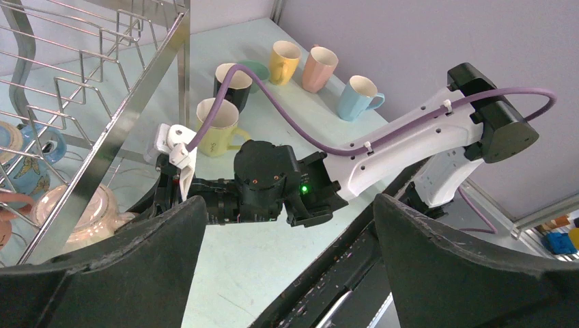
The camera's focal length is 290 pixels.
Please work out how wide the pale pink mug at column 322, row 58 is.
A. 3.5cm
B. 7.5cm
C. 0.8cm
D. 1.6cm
B. 7.5cm
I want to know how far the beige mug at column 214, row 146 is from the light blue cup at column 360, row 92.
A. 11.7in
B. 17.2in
B. 17.2in
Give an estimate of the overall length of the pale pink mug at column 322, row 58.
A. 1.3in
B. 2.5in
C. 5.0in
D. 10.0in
C. 5.0in
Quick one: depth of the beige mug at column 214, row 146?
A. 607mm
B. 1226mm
A. 607mm
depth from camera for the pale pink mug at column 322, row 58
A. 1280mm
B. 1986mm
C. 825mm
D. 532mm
C. 825mm
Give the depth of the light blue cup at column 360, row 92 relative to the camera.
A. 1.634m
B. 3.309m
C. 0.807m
C. 0.807m
